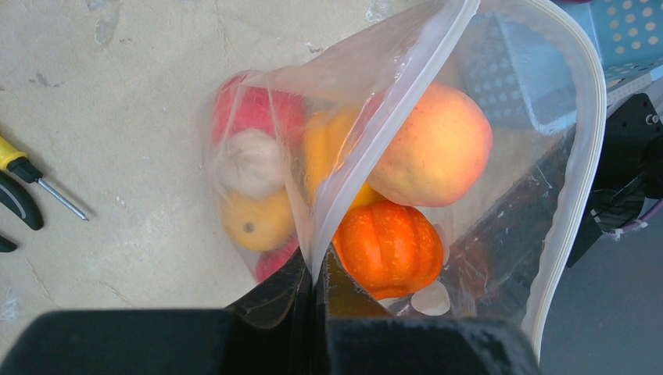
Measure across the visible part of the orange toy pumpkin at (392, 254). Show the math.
Physical span ≈ 6.0 cm
Edges: (368, 206), (411, 292)
Span in pixels = √((411 − 368)² + (292 − 206)²) = 96 px
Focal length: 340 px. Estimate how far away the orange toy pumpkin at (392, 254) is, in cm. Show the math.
Depth = focal length × physical span ÷ span in pixels = 340 × 6.0 ÷ 96 = 21.2 cm
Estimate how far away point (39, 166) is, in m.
0.275
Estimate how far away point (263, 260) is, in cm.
25.7
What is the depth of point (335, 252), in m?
0.123
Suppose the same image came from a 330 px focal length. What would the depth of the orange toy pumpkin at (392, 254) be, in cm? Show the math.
Depth = focal length × physical span ÷ span in pixels = 330 × 6.0 ÷ 96 = 20.6 cm
